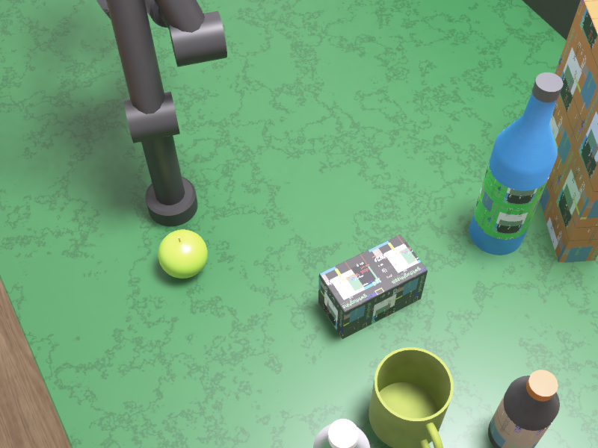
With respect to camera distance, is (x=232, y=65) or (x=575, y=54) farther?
(x=232, y=65)

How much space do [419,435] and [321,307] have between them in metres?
0.229

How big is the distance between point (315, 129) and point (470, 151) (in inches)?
9.44

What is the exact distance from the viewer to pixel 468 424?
97.8 cm

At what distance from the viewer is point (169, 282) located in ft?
3.591

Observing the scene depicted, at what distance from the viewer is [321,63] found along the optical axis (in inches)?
52.34

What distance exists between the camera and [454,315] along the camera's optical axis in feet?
3.486

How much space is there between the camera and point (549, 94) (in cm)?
88.3

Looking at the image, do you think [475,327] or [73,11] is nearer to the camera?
[475,327]

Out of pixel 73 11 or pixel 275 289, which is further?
pixel 73 11

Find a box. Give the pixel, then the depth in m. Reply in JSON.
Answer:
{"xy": [371, 286], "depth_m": 1.001}

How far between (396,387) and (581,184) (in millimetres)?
345

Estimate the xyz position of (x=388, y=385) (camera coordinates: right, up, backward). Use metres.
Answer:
(0.112, -0.203, -1.003)

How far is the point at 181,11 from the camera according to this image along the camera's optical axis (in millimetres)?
894

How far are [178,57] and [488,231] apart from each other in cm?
47.3

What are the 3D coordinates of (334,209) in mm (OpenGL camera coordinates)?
(52, 21, -1162)

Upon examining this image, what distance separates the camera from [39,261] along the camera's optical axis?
1115 millimetres

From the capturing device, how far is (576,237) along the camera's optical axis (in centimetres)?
105.4
